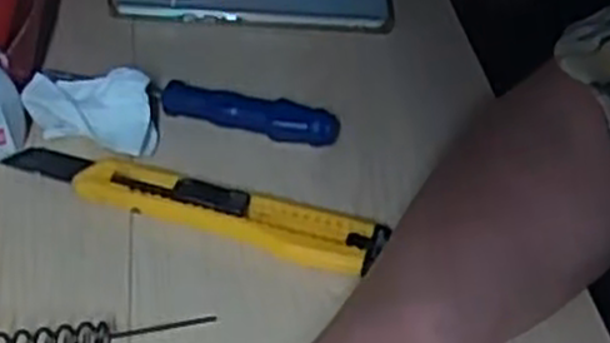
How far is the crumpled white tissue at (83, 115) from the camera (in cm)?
45.5
